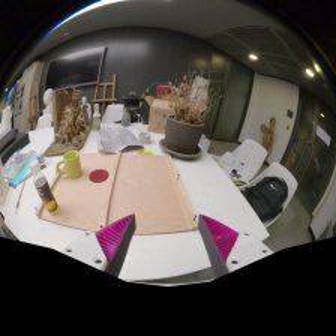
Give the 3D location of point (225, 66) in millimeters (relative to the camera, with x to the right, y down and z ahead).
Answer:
(1480, -2614, 2369)

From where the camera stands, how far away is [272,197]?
74.1 centimetres

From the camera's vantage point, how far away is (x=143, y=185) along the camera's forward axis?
0.508 metres

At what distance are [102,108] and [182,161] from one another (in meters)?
2.274

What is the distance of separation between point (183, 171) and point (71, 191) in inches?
20.28

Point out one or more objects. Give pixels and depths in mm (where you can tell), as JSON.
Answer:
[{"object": "small red round coaster", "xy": [99, 176], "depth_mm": 498}, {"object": "small upright bottle", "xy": [45, 192]}, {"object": "large potted plant", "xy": [183, 135], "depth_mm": 682}, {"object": "green cup", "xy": [69, 164], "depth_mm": 406}, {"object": "black bag", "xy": [267, 197], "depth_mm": 758}, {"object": "tan mat", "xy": [143, 192], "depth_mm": 473}]

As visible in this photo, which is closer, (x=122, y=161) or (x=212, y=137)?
(x=122, y=161)

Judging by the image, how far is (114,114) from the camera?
1714 millimetres

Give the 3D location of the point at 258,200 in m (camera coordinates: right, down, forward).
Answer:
(0.671, 0.246, 0.784)

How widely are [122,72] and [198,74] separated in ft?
5.276

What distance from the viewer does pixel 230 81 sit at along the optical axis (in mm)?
2642

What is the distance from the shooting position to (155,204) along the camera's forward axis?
434 millimetres

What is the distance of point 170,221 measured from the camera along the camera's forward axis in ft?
1.269

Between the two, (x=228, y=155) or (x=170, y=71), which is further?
(x=170, y=71)

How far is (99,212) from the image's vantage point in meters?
0.359

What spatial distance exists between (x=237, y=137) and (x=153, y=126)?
11.940 feet

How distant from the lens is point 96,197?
406mm

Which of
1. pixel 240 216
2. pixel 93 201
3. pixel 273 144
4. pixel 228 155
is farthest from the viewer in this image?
pixel 273 144
